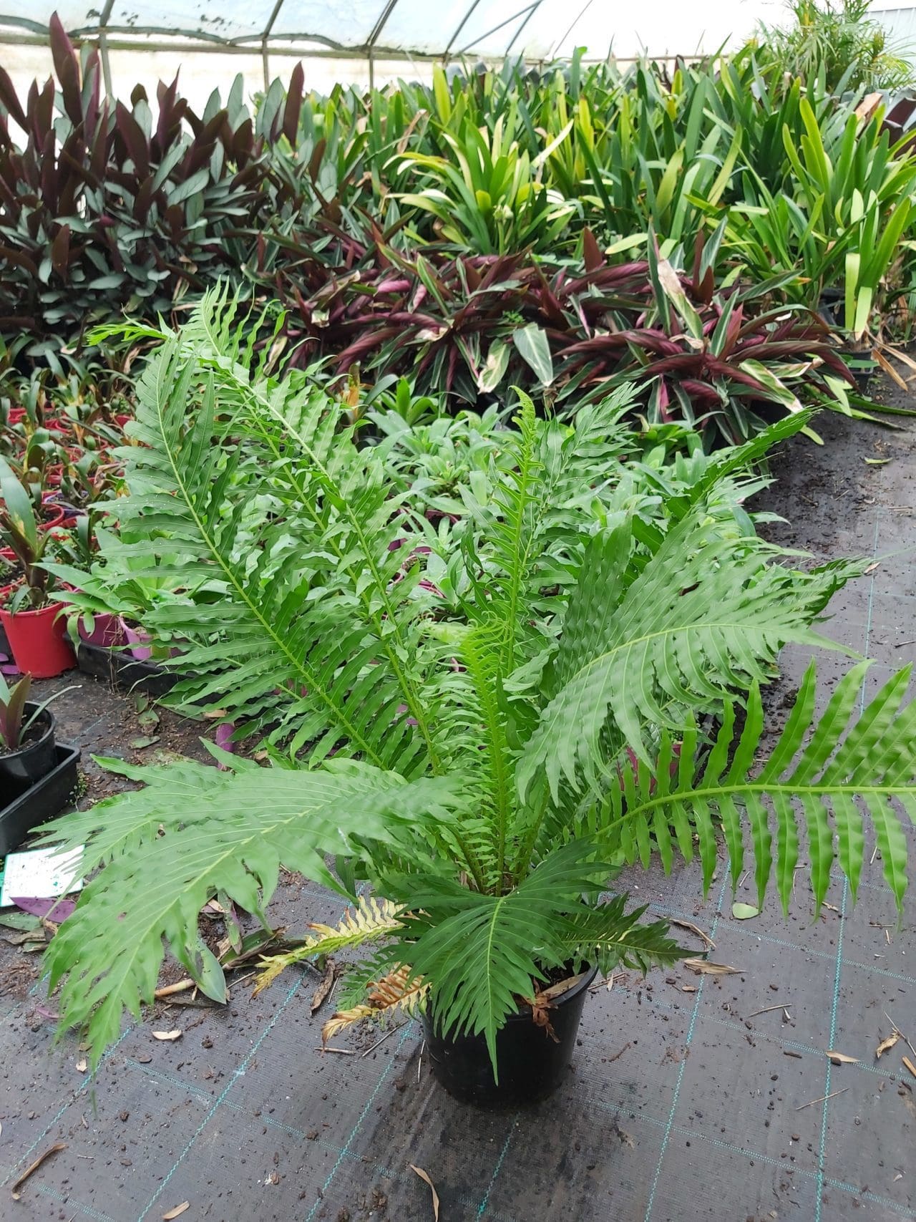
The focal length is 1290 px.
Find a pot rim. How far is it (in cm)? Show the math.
Location: (558, 1002)
Edge pixels: (434, 1029), (594, 980)
Apparent span = √((594 - 434)² + (1029 - 980)²) = 167 px
True span ≈ 18.3 cm
Depth = focal length · true span / apparent span = 1290 · 18.3 / 167 = 141.4 cm
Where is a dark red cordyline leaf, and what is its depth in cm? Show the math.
Location: (66, 69)
Edge pixels: (53, 12), (79, 124)
Apparent span = √((79 - 53)² + (124 - 12)²) = 115 px
True span ≈ 29.1 cm
Depth = focal length · true span / apparent span = 1290 · 29.1 / 115 = 326.4 cm
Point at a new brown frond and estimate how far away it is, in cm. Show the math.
Location: (335, 938)
Edge pixels: (255, 981), (397, 905)
Apparent span = √((397 - 255)² + (981 - 905)²) = 161 px
True span ≈ 18.5 cm
Depth = focal length · true span / apparent span = 1290 · 18.5 / 161 = 148.2 cm
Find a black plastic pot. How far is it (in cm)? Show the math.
Location: (512, 1054)
Edge pixels: (442, 1084), (578, 1026)
Apparent span = √((578 - 442)² + (1084 - 1026)²) = 148 px
True span ≈ 16.8 cm
Depth = focal length · true span / apparent span = 1290 · 16.8 / 148 = 146.4 cm
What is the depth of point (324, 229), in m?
3.394
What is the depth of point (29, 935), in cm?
179.4
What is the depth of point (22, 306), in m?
3.442
